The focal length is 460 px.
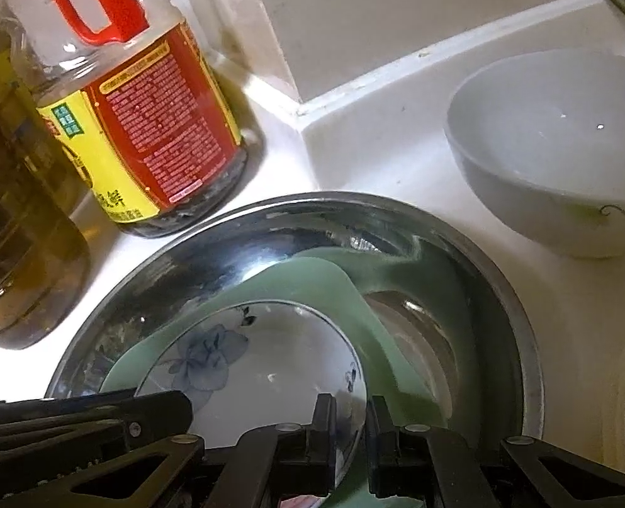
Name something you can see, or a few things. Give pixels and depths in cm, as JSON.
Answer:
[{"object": "steel basin", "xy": [477, 261], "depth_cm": 16.4}, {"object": "soy sauce bottle", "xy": [131, 97], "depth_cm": 24.6}, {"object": "plain white bowl", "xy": [584, 148], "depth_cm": 19.4}, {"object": "green square plate", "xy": [379, 363], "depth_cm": 16.5}, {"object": "white floral bowl", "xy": [250, 355], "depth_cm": 17.9}]

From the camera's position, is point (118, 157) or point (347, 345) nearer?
point (347, 345)

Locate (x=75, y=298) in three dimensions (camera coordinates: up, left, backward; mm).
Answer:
(-28, 168, -304)

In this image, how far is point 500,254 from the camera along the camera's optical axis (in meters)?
0.21

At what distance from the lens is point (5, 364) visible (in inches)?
11.50

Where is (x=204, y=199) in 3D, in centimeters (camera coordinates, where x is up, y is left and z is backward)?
(3.6, 7.0, -30.3)

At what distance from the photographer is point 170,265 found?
0.24 m

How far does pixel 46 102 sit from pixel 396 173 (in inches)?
8.56

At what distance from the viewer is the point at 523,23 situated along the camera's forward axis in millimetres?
263

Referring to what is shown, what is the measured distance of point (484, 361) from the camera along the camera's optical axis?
0.15 meters

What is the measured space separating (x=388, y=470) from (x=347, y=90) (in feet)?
0.69

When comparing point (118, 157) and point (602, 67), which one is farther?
point (118, 157)

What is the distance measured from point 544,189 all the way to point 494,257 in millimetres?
73

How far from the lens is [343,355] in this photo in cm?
16.2

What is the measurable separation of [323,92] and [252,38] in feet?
0.20

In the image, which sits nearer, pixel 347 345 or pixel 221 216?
pixel 347 345

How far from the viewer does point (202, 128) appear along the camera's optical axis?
0.935 ft

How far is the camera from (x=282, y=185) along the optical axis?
1.001 feet
